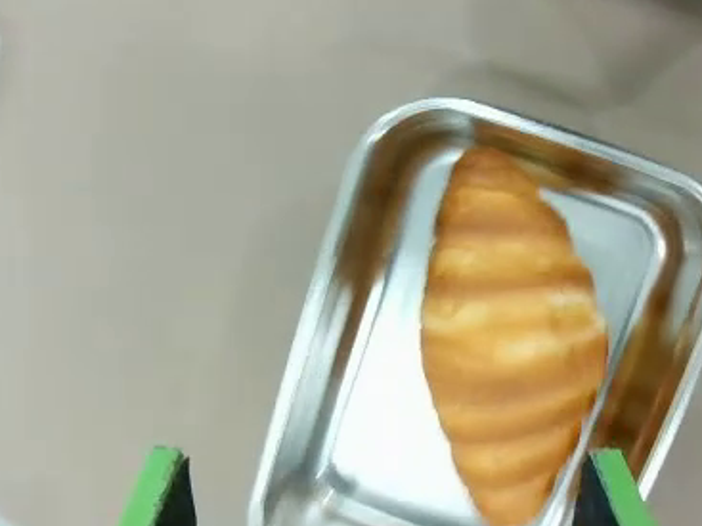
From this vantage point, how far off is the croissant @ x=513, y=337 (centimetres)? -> About 22.5 centimetres
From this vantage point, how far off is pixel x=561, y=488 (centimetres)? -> About 26.0 centimetres
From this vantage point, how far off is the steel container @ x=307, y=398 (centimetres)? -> About 24.6 centimetres
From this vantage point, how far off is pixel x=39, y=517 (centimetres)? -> About 34.5 centimetres
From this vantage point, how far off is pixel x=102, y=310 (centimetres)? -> About 31.3 centimetres
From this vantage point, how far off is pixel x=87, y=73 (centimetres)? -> About 29.8 centimetres
